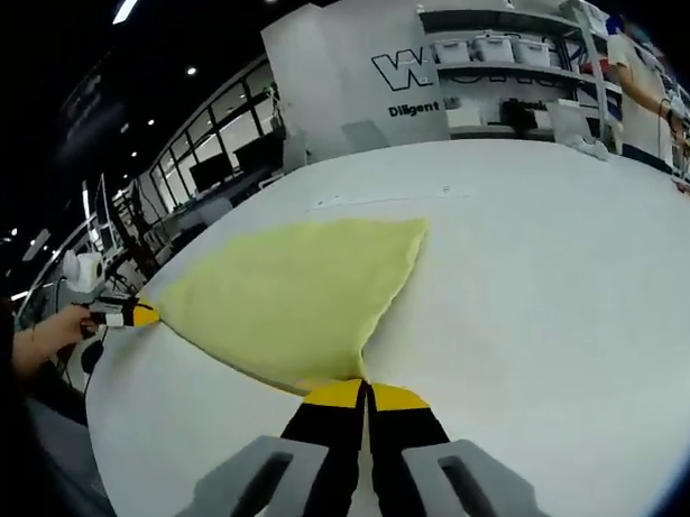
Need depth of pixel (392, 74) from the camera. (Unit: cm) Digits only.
186.1
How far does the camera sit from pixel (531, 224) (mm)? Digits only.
199
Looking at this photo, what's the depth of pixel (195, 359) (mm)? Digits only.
183
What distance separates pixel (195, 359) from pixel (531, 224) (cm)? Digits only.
37.8
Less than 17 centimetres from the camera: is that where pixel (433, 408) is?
Yes.
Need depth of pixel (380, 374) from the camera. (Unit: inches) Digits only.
5.0
